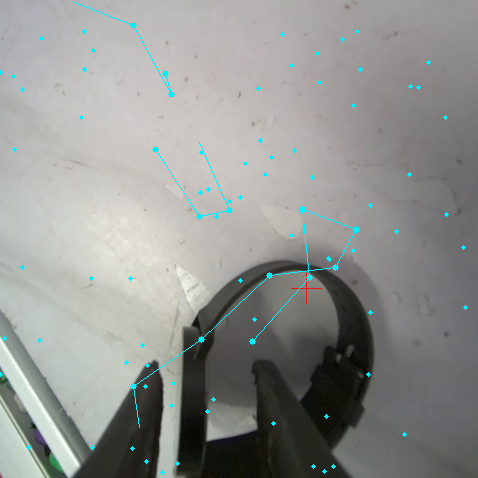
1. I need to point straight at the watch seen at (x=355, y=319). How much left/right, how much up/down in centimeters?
right by 5.4, then up by 0.7
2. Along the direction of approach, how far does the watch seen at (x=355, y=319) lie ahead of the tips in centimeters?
1.7
